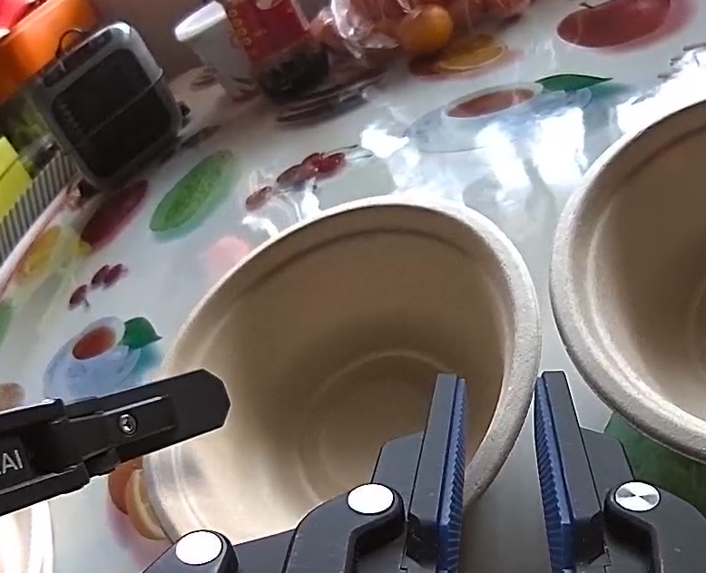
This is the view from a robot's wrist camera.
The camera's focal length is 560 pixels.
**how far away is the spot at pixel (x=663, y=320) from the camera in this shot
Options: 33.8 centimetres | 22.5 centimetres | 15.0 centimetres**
15.0 centimetres

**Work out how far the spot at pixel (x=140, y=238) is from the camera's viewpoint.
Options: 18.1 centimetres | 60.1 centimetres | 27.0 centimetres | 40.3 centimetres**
40.3 centimetres

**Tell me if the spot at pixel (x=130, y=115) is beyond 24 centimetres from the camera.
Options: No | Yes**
Yes

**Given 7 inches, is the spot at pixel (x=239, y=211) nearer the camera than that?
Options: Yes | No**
No

